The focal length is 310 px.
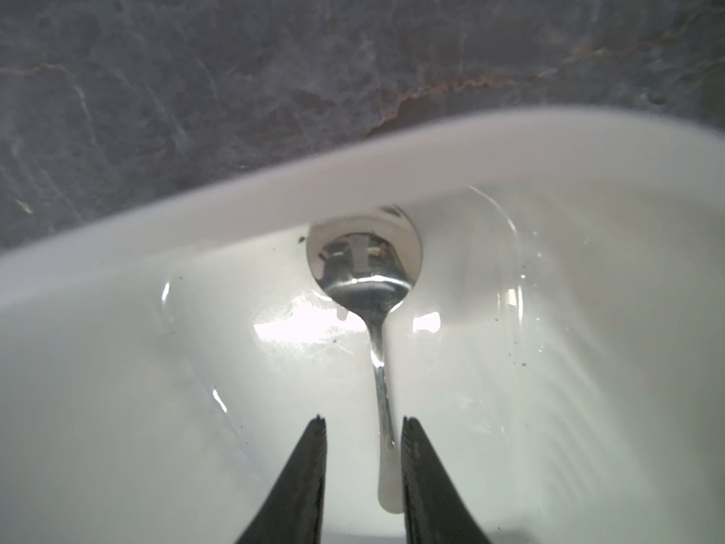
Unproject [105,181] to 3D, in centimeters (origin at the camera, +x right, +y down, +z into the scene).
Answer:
(-8.2, -2.7, 9.7)

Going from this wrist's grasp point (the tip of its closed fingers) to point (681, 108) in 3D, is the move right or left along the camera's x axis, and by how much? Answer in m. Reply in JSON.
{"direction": "right", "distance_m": 0.087}

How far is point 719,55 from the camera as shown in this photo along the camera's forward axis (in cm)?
7.5

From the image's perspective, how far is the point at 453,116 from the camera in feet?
0.276

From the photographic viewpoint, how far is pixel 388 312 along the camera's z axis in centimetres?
11.8

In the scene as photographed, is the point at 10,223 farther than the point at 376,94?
Yes

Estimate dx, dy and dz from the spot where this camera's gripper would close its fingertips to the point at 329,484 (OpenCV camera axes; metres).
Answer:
(-0.017, 0.061, 0.075)

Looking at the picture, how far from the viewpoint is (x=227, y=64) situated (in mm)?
81

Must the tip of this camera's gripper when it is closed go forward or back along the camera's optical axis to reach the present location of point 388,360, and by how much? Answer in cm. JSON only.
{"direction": "forward", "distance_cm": 3.5}

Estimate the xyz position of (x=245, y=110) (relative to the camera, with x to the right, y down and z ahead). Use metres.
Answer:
(-0.033, -0.043, 0.086)

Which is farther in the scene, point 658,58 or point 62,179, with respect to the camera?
point 62,179

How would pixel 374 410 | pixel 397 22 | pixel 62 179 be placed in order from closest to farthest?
pixel 397 22, pixel 62 179, pixel 374 410

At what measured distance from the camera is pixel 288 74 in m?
0.082

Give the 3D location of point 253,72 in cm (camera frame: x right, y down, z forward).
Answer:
(-3.0, -5.1, 8.2)

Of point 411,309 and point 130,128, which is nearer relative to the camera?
point 130,128

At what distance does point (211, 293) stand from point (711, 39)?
160mm

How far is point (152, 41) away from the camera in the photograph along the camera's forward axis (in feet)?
0.261

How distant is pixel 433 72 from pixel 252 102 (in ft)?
0.165

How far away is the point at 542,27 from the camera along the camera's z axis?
0.244 ft

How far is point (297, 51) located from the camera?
0.260 feet

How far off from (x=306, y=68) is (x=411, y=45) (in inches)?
1.11

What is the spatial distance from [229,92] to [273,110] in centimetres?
1.3

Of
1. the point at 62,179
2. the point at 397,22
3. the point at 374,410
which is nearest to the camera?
the point at 397,22

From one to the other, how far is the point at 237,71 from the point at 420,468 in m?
0.106

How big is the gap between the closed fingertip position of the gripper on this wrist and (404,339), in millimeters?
41

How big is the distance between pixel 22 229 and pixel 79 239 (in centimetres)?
2.0

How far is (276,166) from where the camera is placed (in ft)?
0.303
